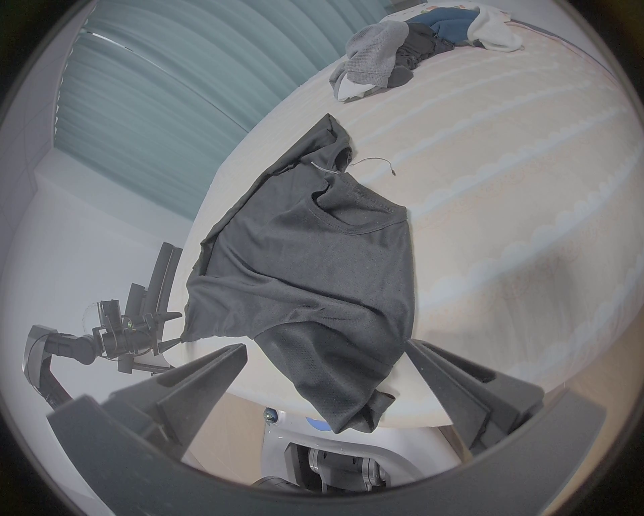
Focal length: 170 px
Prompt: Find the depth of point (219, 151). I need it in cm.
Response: 140.3cm

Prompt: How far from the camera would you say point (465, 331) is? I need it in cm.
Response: 9.0cm

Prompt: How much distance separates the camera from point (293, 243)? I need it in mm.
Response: 222mm

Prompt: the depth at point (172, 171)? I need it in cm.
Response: 145.3cm

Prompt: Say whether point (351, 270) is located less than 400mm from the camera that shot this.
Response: yes

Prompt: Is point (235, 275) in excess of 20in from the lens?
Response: no

